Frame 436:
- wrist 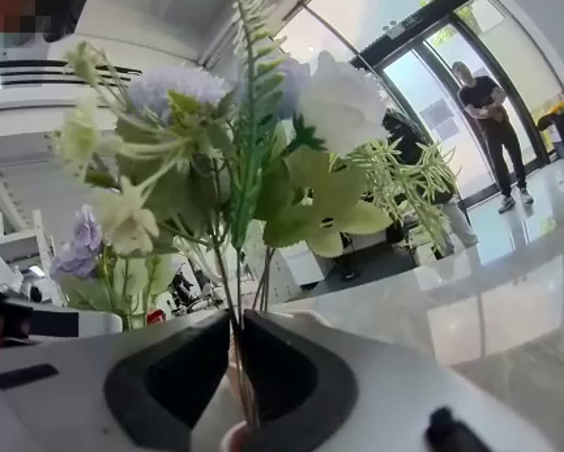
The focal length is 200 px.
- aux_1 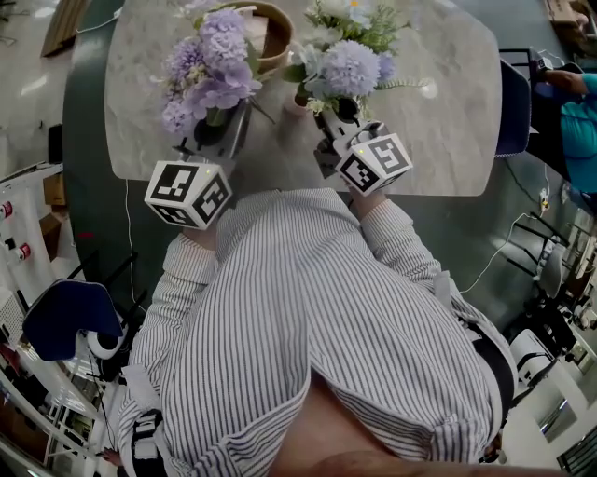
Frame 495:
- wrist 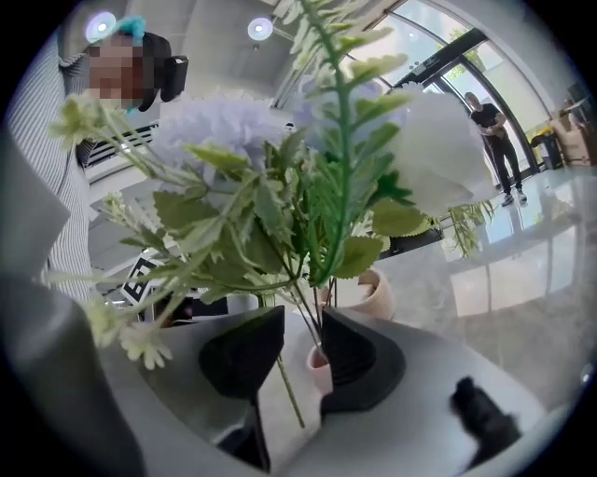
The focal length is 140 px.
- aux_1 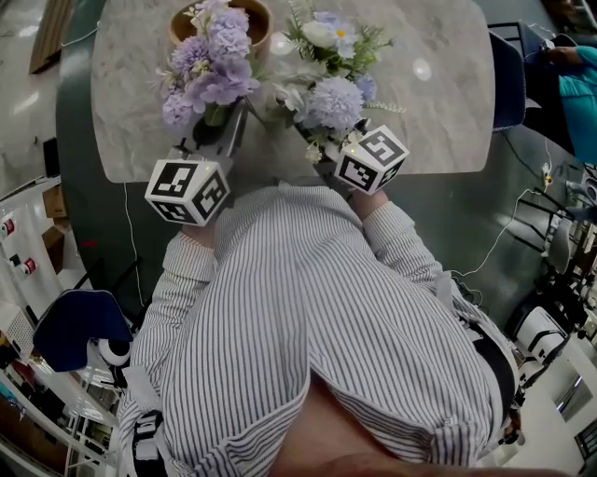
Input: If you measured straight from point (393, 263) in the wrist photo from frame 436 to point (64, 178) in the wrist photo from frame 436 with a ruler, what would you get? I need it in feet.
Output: 14.1 ft
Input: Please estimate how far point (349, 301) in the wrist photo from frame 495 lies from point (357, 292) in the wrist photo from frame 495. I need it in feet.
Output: 0.1 ft
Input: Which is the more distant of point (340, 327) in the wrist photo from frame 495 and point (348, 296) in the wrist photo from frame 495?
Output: point (348, 296) in the wrist photo from frame 495
